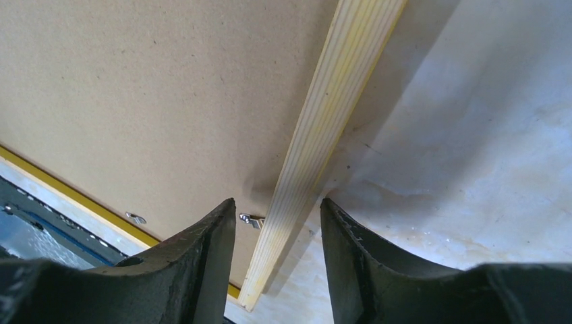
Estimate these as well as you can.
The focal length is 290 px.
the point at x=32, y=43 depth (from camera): 16.4 cm
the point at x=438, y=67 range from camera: 9.0 cm
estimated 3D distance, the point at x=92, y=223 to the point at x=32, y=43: 24.9 cm
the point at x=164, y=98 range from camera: 14.8 cm
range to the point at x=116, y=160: 21.2 cm
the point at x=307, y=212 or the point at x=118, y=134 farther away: The point at x=118, y=134
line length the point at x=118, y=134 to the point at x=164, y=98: 6.3 cm
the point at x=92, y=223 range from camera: 34.9 cm
